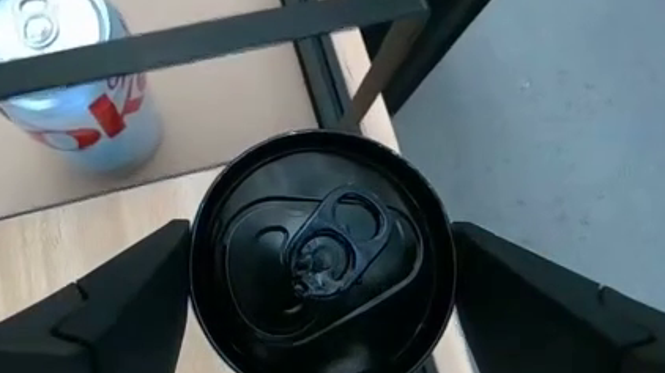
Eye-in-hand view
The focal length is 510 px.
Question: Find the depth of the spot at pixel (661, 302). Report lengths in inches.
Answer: about 45.7 in

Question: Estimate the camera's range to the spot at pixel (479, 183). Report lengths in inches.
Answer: about 45.9 in

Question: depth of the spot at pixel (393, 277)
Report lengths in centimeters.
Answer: about 10.2 cm

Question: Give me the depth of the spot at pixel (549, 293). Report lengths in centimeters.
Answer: about 7.7 cm

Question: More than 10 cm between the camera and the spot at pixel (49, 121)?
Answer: yes

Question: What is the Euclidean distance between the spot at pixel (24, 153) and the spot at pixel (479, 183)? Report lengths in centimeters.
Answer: about 101.5 cm

